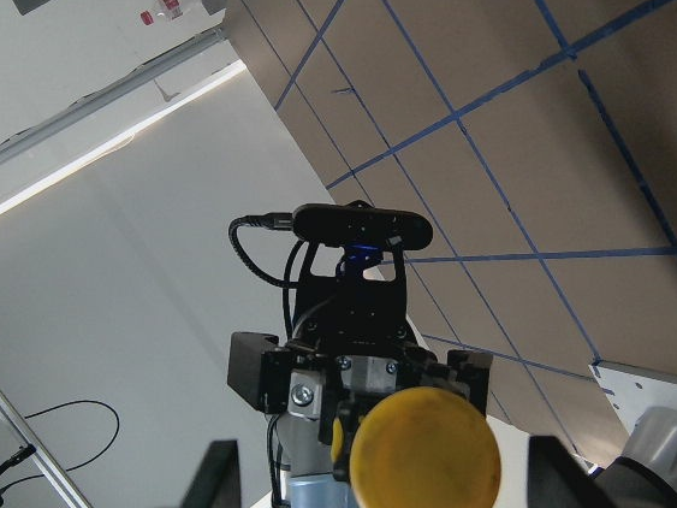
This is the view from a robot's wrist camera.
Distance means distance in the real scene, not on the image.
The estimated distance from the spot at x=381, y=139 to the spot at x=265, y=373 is 32.3 in.
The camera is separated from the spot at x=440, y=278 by 46.1 in.
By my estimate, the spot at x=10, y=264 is 90.8 in from the camera.
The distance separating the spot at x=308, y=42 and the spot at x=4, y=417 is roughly 41.2 in.
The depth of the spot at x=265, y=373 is 9.8 in.
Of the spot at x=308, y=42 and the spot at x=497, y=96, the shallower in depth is the spot at x=497, y=96.
